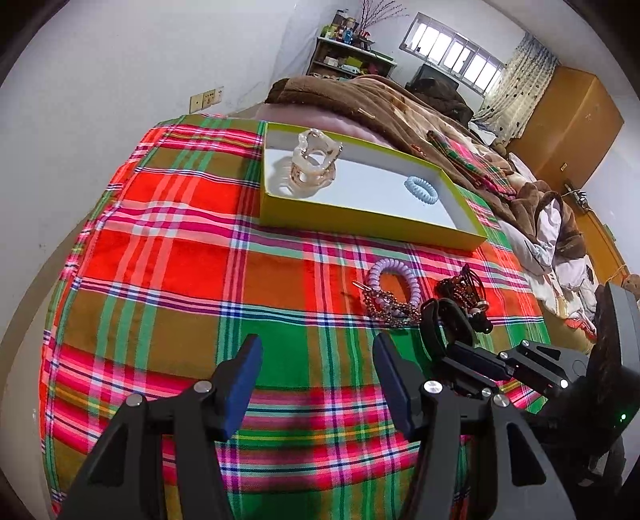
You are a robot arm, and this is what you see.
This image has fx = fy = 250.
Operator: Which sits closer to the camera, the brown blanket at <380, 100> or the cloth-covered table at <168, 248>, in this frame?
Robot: cloth-covered table
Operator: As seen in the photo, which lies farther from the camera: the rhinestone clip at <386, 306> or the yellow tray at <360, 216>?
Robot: yellow tray
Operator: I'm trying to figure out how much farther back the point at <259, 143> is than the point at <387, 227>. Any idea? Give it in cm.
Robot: 5.7
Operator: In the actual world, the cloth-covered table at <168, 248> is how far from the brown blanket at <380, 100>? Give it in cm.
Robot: 72.3
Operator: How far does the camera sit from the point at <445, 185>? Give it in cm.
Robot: 33.1
